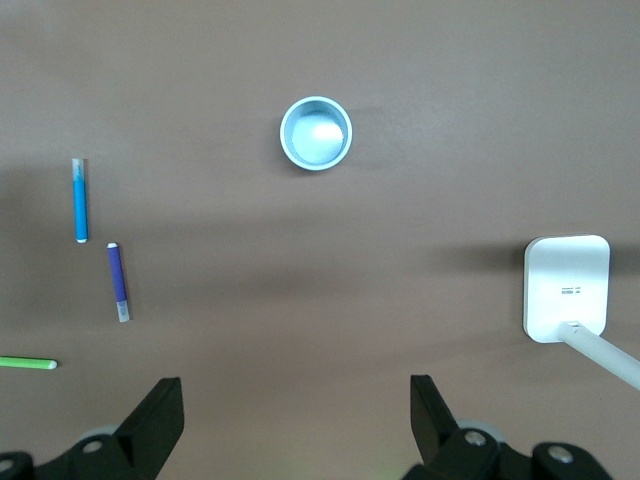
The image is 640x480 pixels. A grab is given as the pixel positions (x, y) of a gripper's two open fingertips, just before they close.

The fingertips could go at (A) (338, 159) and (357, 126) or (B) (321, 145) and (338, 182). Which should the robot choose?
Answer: B

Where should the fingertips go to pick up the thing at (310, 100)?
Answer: [[335, 98], [340, 168]]

